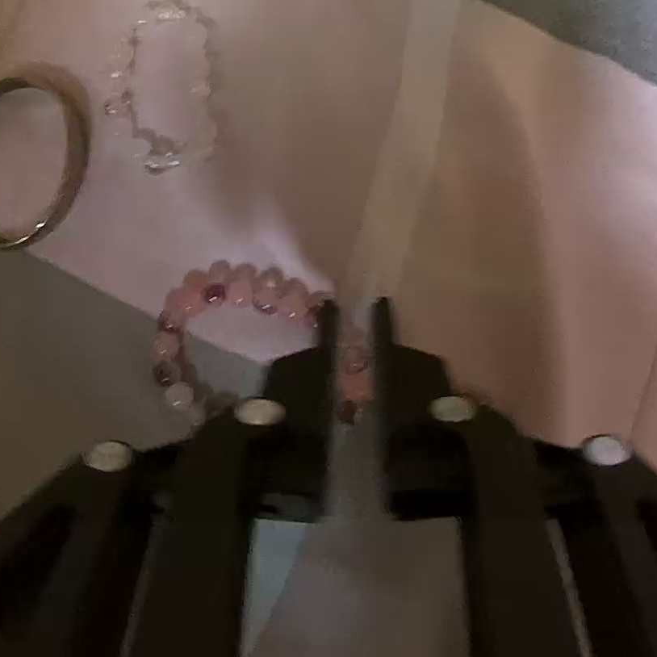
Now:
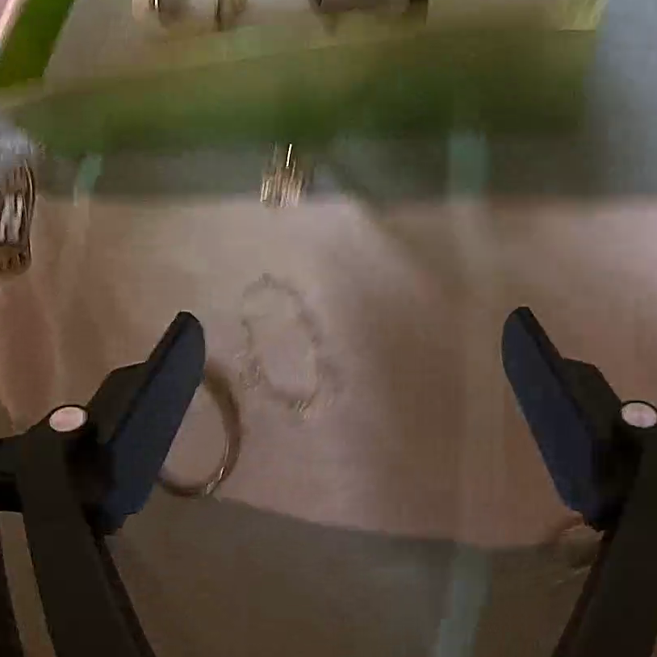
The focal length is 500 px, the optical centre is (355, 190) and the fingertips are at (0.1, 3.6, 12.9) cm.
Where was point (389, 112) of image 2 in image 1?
out of view
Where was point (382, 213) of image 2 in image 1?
out of view
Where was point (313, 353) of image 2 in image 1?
[203, 95]
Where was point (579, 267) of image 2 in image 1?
[539, 92]
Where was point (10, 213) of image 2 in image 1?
out of view
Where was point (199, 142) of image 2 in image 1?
out of view
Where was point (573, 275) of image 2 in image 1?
[530, 96]
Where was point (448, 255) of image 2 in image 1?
[400, 27]
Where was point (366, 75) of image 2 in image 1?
out of view
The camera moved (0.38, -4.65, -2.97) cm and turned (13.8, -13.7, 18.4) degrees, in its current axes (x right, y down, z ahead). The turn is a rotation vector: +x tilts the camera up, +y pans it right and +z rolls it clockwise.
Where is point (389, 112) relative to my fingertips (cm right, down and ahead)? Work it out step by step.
In image 1: out of view, so can't triangulate
Depth by eye ≈ 18.5 cm
Right of the camera = (x - centre x) * depth / focal length = (389 - 355) * 18.5 / 500 = 1.3 cm
Down from the camera = (y - centre y) * depth / focal length = (112 - 190) * 18.5 / 500 = -2.9 cm
From the fingertips = (right, down, depth) - fingertips = (1.3, -2.9, 18.5) - (0.1, 3.6, 12.9) = (1.2, -6.5, 5.6) cm
Would the fingertips close on that exact spot? no
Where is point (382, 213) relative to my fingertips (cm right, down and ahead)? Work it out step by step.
In image 1: out of view, so can't triangulate
Depth by eye ≈ 19.5 cm
Right of the camera = (x - centre x) * depth / focal length = (382 - 355) * 19.5 / 500 = 1.1 cm
Down from the camera = (y - centre y) * depth / focal length = (213 - 190) * 19.5 / 500 = 0.9 cm
From the fingertips = (right, down, depth) - fingertips = (1.1, 0.9, 19.5) - (0.1, 3.6, 12.9) = (1.0, -2.7, 6.6) cm
Would the fingertips close on that exact spot? no
